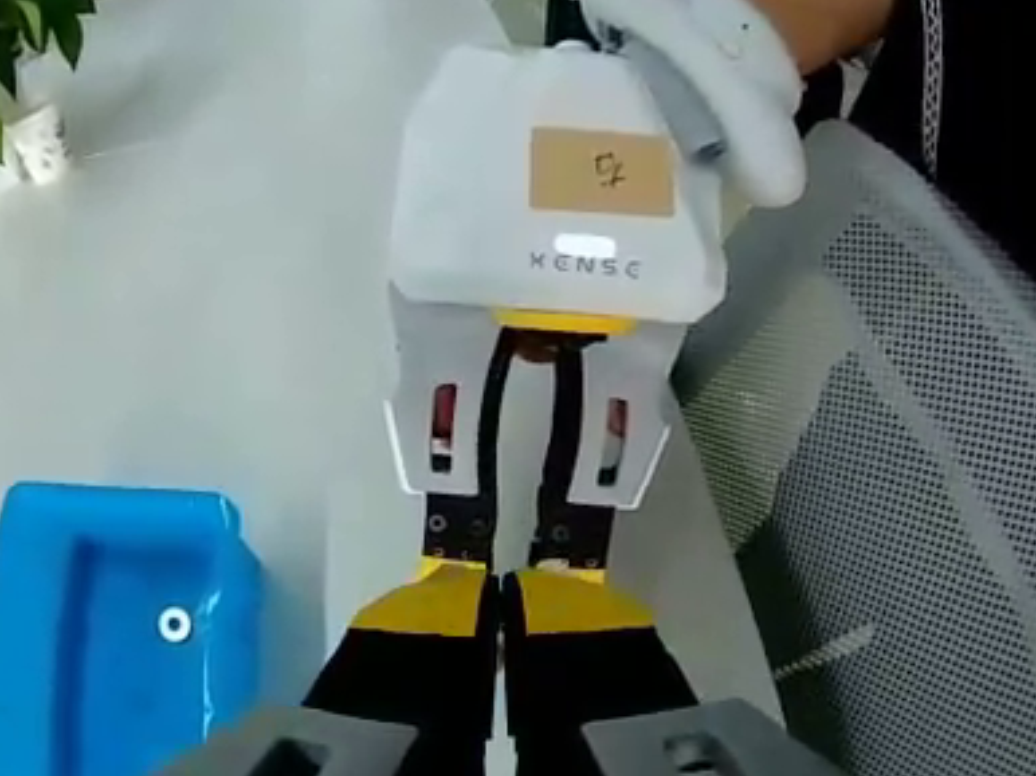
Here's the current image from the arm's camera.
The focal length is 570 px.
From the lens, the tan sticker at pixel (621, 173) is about 9 centimeters away.
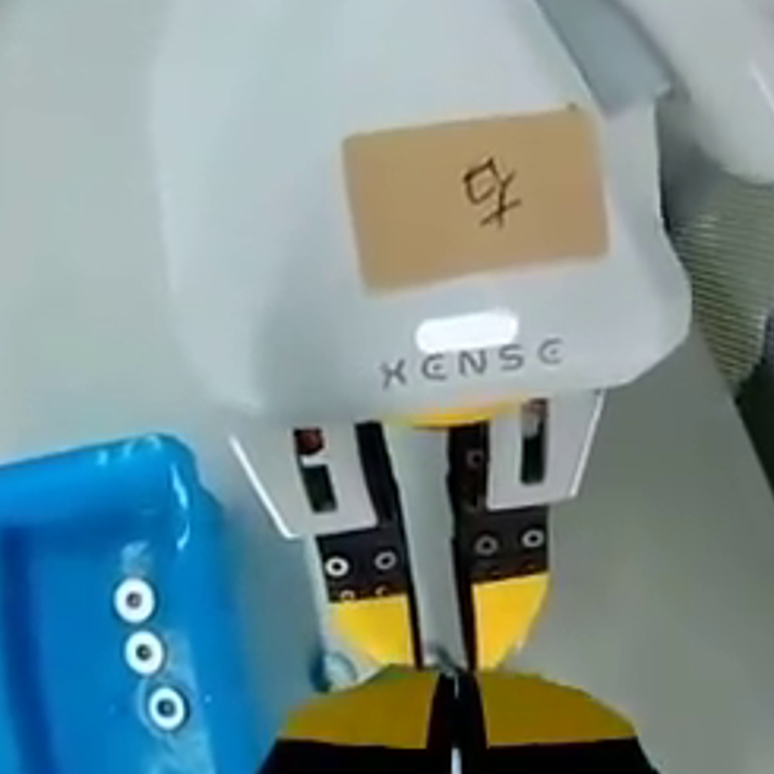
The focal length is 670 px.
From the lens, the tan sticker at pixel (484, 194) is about 6 centimeters away.
